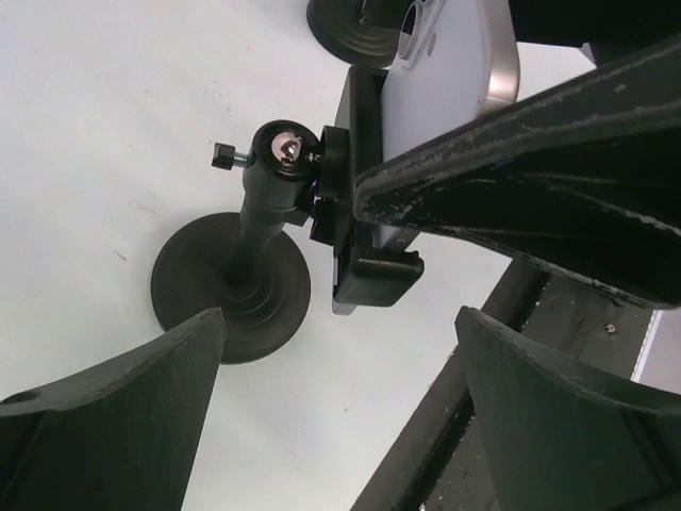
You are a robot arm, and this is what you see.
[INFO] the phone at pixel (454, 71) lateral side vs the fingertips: right
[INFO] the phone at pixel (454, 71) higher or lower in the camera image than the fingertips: higher
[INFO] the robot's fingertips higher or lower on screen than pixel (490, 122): lower
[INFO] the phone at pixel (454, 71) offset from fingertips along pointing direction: 1.4 cm
